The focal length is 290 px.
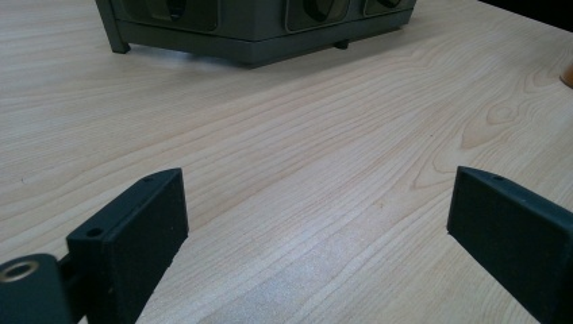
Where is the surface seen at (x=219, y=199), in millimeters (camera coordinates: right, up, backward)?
(-37, -20, -164)

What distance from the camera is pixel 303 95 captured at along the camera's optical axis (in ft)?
0.831

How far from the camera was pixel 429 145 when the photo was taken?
22.3 centimetres

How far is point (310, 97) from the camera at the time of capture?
0.827 feet

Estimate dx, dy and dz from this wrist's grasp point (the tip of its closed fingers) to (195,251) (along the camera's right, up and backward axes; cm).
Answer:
(-5.3, -3.5, -2.7)

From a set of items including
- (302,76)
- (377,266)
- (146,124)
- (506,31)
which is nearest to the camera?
(377,266)

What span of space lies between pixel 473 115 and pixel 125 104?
29.2 centimetres

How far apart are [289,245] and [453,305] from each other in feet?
0.265

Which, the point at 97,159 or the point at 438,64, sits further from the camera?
the point at 438,64

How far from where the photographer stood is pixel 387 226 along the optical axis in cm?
16.4

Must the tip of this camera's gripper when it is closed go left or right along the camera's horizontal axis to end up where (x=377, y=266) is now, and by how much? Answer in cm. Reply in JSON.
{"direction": "right", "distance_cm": 3.6}

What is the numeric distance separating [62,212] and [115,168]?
36 mm

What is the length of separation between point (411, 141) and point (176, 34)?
0.703 feet

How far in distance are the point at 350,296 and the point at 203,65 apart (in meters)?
0.231

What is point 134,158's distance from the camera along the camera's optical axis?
17.9 cm

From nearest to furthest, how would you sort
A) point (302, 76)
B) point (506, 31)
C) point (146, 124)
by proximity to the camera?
point (146, 124) < point (302, 76) < point (506, 31)

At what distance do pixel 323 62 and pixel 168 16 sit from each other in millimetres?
151

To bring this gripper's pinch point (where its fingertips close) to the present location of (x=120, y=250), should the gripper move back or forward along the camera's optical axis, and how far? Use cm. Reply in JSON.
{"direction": "back", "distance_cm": 5.2}

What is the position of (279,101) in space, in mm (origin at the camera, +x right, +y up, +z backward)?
(-6, 50, -242)

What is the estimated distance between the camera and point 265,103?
238mm

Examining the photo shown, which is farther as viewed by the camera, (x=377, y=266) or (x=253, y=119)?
(x=253, y=119)

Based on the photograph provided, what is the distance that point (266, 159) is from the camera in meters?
0.191

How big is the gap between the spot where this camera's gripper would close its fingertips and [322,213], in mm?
57

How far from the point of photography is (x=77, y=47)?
0.269m

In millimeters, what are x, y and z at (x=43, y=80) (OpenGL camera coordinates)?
(-188, 64, -226)

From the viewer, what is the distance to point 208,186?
0.557ft

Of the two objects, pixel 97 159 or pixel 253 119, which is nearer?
pixel 97 159
